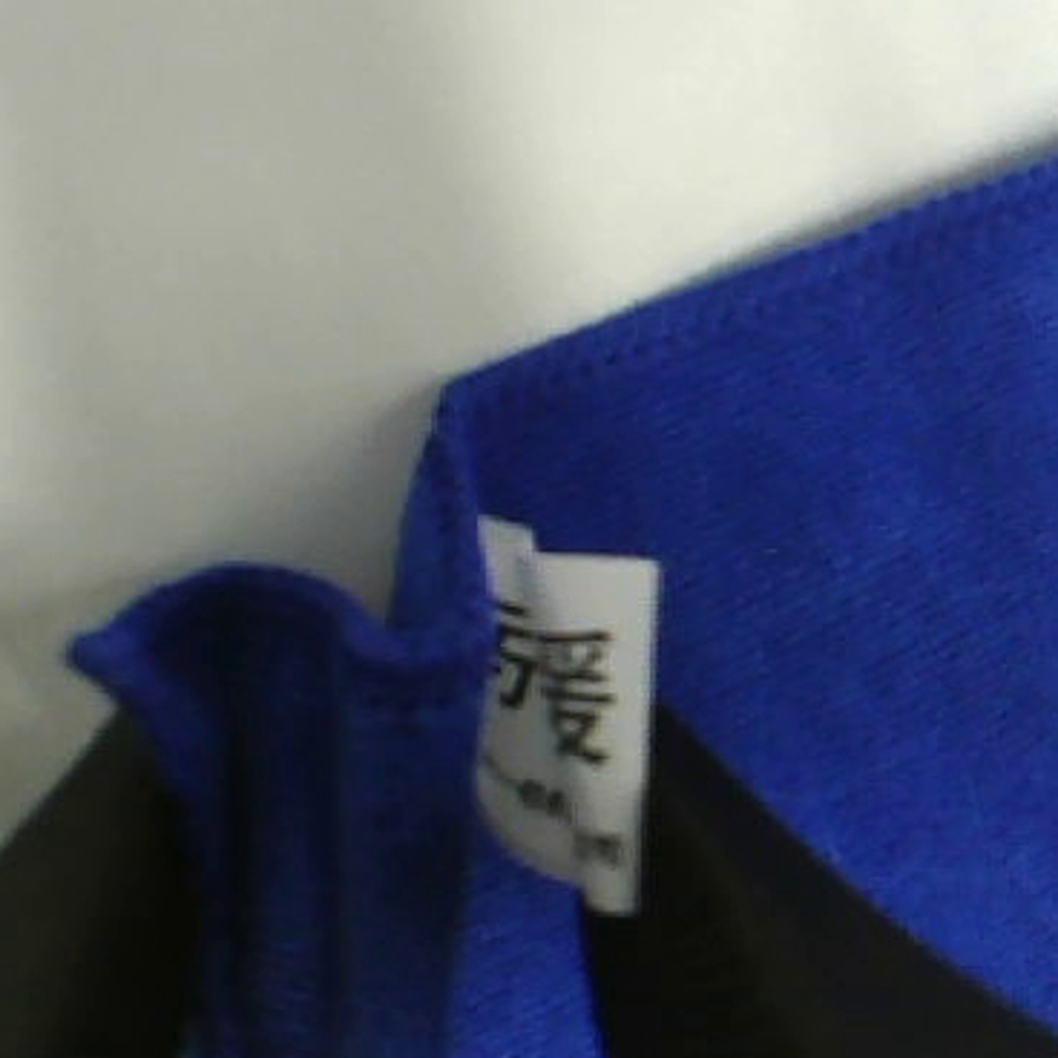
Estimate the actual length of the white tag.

about 24 millimeters

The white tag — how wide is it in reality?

about 12 millimeters

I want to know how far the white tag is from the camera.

about 100 millimeters

